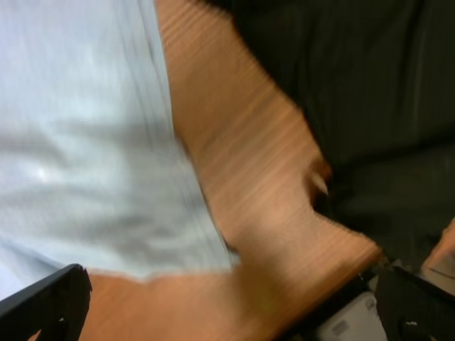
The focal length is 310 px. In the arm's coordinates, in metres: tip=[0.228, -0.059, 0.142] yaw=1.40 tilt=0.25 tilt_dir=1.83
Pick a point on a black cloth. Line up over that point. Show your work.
Black cloth: at (407, 74)
Where the gripper would land: (189, 152)
Offset right in the picture ≈ 0.173 m
Offset up in the picture ≈ 0.058 m
Picture right, in the arm's axes = (cos(yaw), sin(yaw)) = (cos(1.40), sin(1.40)) = (0.170, 0.985)
Picture up, in the arm's axes = (-sin(yaw), cos(yaw)) = (-0.985, 0.170)
Move = offset right * picture right + offset up * picture up = 0.173 * (0.170, 0.985) + 0.058 * (-0.985, 0.170) = (-0.028, 0.180) m
Goal = tip + move = (0.228, -0.059) + (-0.028, 0.180) = (0.200, 0.121) m
Length of the move = sqrt((-0.028)^2 + 0.180^2) = 0.182 m
Lined up to begin with (within 0.02 m)? 0.182 >= 0.02, so no
